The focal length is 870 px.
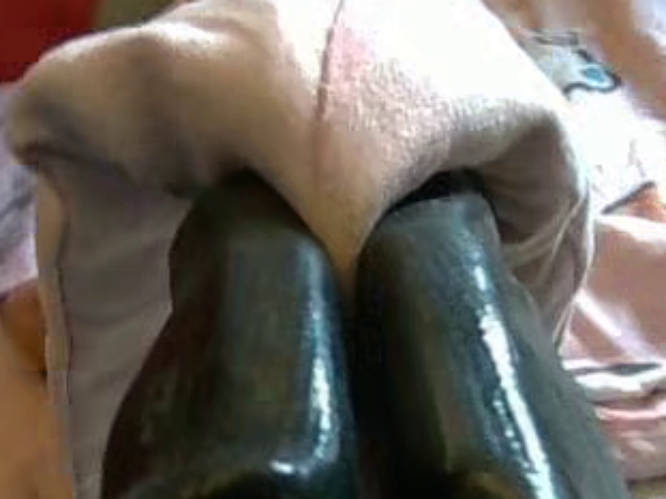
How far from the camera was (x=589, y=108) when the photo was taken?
0.798 meters

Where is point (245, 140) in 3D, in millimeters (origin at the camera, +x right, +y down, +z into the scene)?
(-8, -10, 78)

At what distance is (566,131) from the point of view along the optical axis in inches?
3.71

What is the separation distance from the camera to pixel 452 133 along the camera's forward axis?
3.16 inches

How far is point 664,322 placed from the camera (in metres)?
0.523

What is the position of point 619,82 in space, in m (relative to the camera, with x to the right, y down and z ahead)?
(0.273, -0.158, 0.846)

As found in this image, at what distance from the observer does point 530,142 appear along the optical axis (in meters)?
0.090

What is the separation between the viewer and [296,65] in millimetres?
81

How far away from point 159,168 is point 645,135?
739 millimetres

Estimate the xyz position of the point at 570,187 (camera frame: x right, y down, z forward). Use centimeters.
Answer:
(2.6, -0.7, 9.7)

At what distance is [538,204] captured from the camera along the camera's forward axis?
9.8cm

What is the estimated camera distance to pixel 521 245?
10.3 centimetres

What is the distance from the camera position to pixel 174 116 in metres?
0.085
